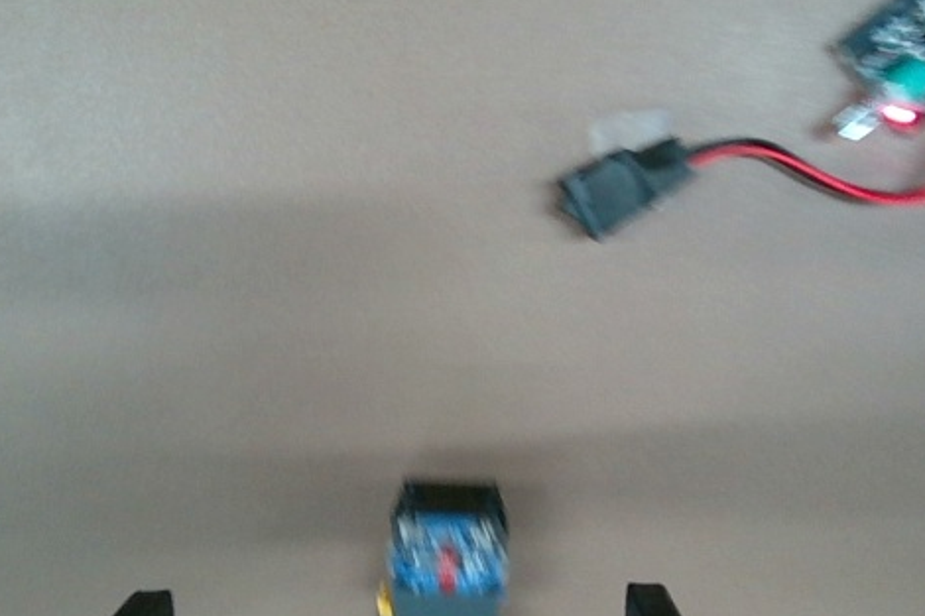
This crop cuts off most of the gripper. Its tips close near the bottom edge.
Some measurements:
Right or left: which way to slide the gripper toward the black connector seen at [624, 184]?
right
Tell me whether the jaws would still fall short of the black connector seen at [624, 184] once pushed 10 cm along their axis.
No.
